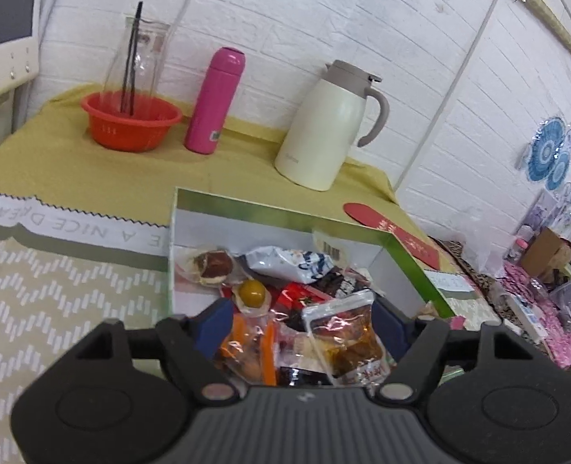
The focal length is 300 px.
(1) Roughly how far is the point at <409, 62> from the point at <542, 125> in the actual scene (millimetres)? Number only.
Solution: 715
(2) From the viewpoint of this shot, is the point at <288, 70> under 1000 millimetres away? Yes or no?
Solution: yes
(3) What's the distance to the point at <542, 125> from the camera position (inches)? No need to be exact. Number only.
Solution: 31
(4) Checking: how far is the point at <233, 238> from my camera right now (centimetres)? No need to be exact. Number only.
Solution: 32
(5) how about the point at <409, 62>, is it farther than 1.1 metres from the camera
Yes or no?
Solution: no
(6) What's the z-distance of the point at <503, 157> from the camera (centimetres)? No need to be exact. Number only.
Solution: 84
